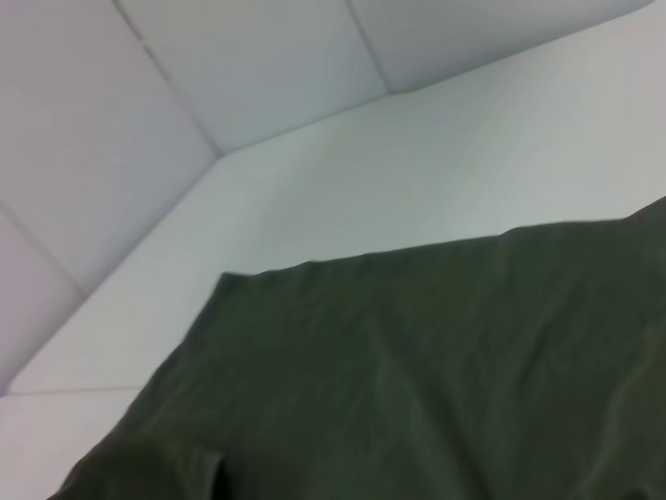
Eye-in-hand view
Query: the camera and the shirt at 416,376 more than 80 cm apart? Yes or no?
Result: No
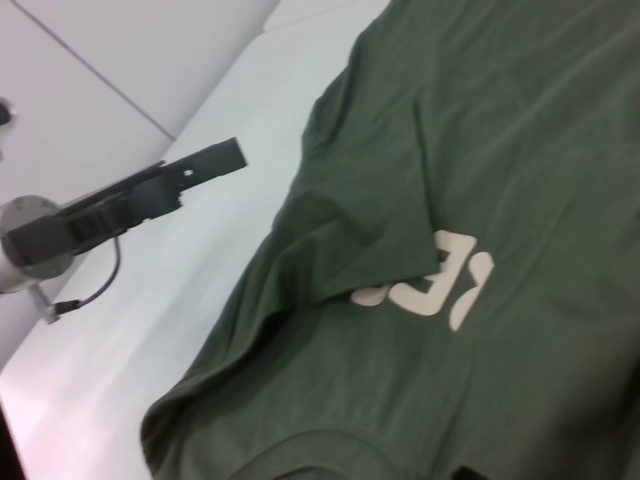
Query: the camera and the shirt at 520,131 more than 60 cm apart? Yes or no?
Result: No
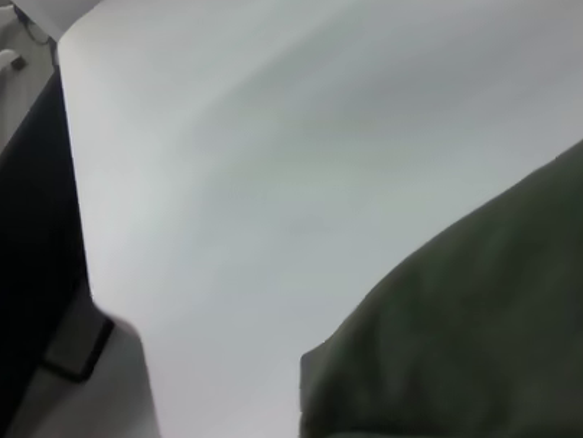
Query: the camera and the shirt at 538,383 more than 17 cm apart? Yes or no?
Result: Yes
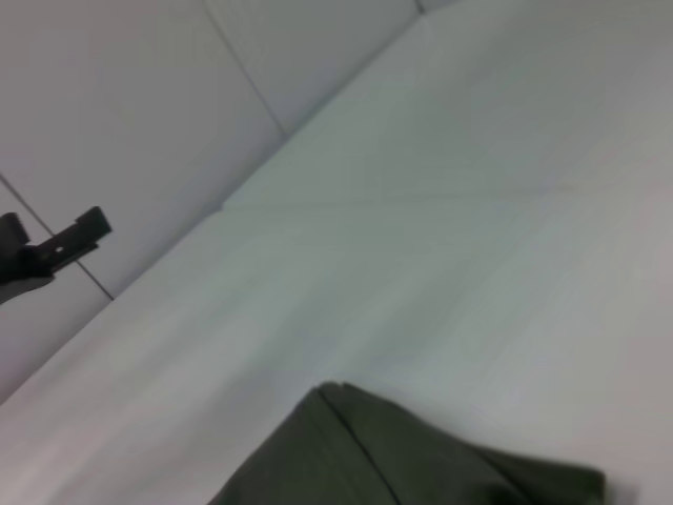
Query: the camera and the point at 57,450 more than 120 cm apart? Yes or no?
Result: No
